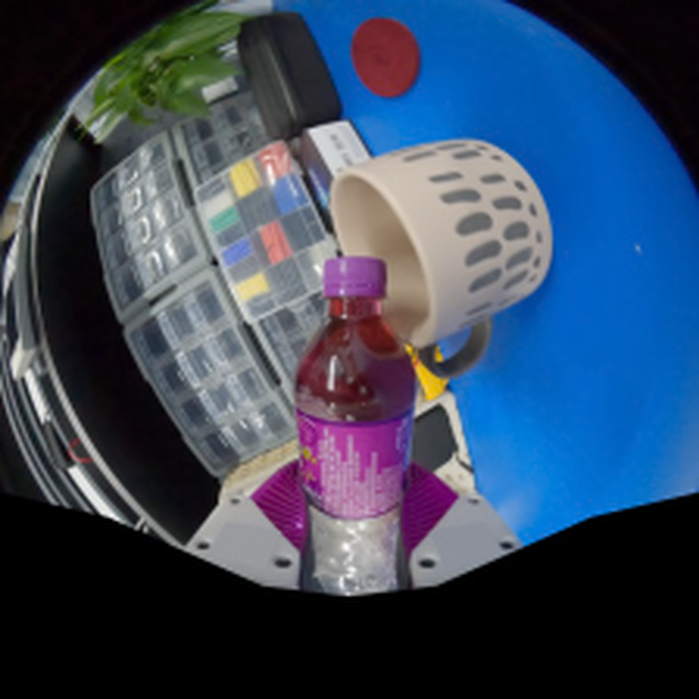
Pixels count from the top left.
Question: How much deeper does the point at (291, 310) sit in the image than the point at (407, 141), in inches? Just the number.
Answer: 7.7

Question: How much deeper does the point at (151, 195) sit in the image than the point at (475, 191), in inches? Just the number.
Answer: 7.2

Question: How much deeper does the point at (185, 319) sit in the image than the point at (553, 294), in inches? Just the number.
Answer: 7.7

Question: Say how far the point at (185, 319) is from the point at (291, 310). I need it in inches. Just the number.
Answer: 5.9

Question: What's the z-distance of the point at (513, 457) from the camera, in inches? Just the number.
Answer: 9.8

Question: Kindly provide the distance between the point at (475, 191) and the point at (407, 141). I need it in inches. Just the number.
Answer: 5.2

